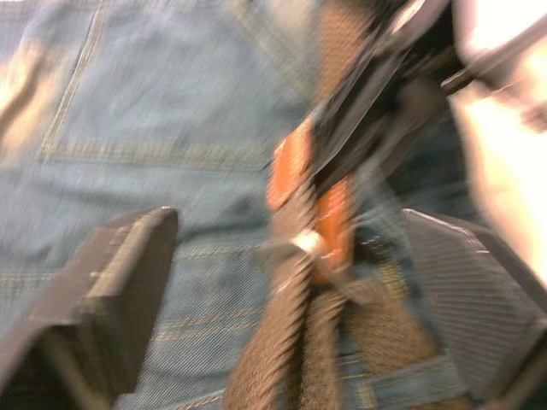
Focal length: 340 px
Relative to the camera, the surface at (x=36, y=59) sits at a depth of 27 centimetres.
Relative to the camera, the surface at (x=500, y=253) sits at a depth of 6 centimetres.
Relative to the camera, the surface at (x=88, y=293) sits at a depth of 5 centimetres.
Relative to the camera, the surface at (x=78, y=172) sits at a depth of 22 centimetres.
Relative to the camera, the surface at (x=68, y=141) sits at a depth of 24 centimetres.
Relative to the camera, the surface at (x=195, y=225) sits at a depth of 19 centimetres.
